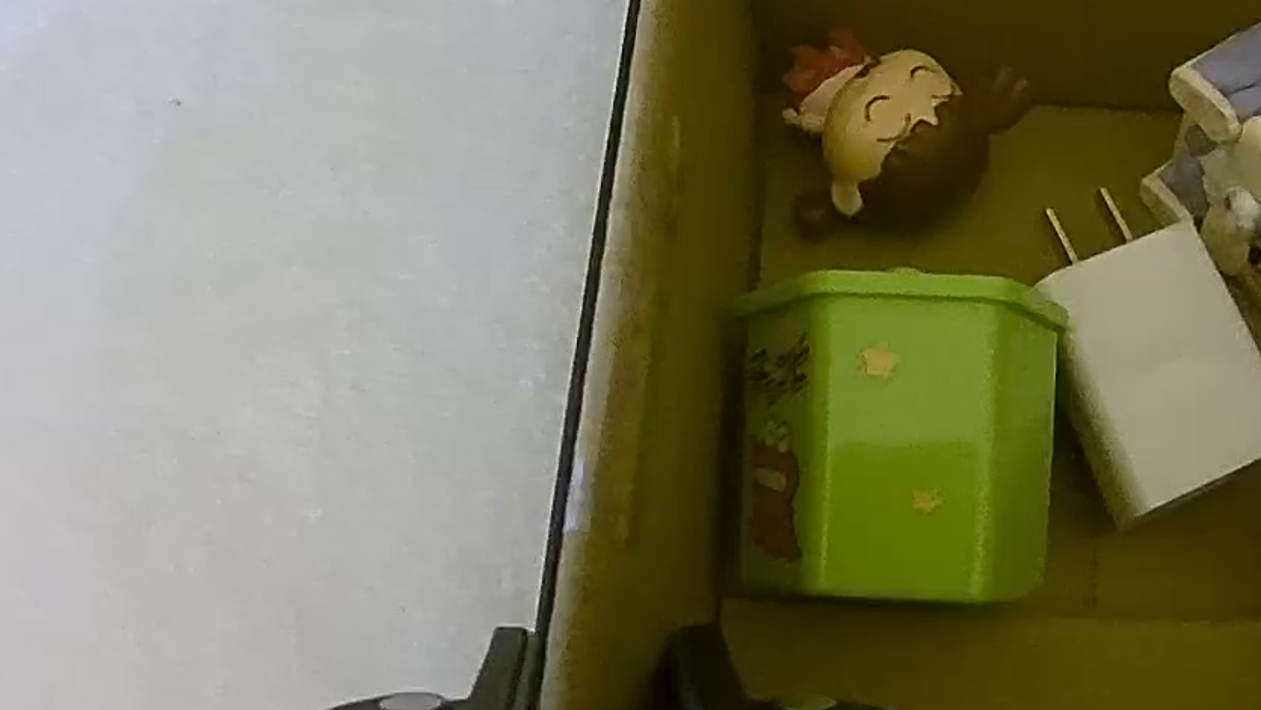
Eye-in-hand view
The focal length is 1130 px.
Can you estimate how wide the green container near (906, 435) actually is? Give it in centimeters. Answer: ~5.0 centimeters
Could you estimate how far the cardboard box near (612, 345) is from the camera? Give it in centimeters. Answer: ~12.4 centimeters
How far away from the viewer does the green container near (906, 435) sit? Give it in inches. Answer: ~6.3 inches
